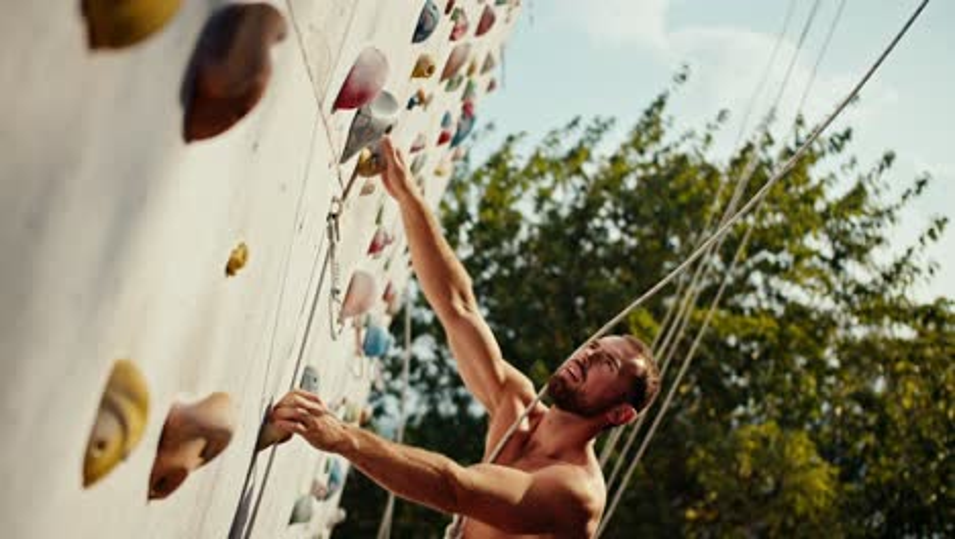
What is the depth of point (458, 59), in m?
2.82
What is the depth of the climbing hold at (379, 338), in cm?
306.4
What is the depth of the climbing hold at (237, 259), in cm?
130.4
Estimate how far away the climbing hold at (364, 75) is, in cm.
165.0
